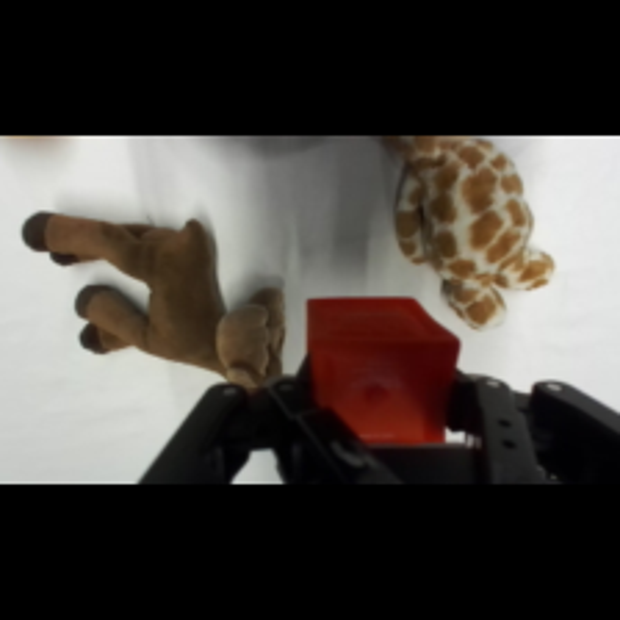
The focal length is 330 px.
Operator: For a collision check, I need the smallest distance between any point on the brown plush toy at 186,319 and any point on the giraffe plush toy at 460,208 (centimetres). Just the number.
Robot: 10.9
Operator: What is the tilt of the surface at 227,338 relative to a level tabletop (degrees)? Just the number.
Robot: 18
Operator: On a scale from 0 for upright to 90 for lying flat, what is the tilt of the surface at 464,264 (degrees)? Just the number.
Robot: 59
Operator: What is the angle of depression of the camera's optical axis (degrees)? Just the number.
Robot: 72
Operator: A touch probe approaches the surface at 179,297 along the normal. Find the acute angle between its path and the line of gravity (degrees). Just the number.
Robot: 21
